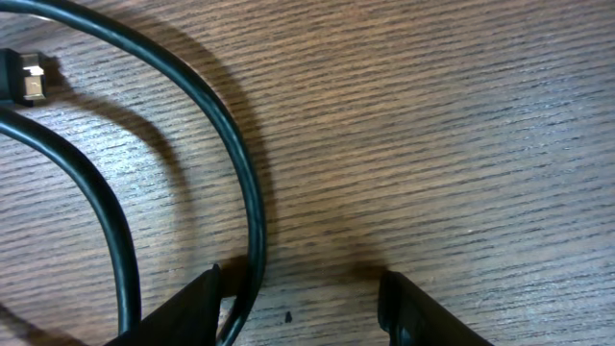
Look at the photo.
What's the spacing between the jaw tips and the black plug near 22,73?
It's 4.0 inches.

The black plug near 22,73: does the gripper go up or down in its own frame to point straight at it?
Move up.

